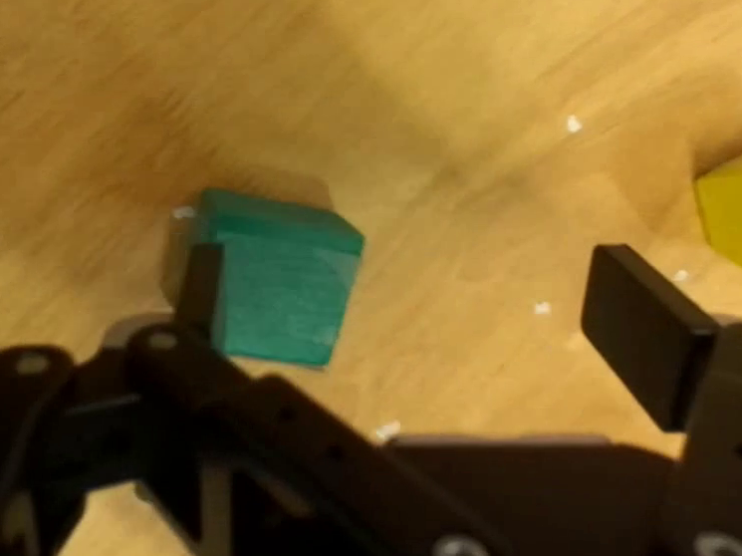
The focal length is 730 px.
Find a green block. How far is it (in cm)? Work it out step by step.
Location: (292, 246)
Edges: (255, 357), (285, 202)
Span in pixels = √((285 − 255)² + (357 − 202)²) = 158 px
True span ≈ 4.1 cm
Distance = focal length × true span ÷ span in pixels = 730 × 4.1 ÷ 158 = 18.9 cm
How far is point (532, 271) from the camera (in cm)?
23.0
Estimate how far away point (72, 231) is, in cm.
19.5
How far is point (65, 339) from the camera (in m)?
0.202
